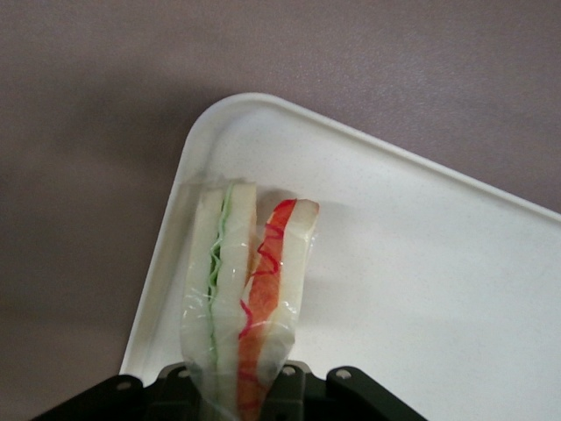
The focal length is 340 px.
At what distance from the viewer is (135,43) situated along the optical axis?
15.9cm

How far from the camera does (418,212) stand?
0.18 meters

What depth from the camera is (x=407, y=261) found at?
0.19 meters

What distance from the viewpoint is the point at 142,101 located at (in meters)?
0.17

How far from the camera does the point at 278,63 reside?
6.36 inches

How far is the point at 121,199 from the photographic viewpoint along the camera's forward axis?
0.18 metres

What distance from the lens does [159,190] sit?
18.1 cm

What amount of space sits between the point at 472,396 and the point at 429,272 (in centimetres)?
9.7

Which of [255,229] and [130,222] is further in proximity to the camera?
[130,222]

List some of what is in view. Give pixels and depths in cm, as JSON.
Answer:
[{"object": "tray", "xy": [421, 263], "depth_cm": 19.0}]

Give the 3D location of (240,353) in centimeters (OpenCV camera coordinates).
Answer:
(-1.5, 4.8, 11.7)

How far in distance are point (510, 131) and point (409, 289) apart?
98 mm

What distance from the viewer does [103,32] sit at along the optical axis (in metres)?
0.16

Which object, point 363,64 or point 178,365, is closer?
point 178,365

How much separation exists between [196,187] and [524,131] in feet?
0.56

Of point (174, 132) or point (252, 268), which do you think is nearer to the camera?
point (252, 268)

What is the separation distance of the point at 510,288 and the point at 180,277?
0.19m

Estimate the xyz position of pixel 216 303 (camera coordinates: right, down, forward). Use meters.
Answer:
(-0.025, 0.033, 0.127)
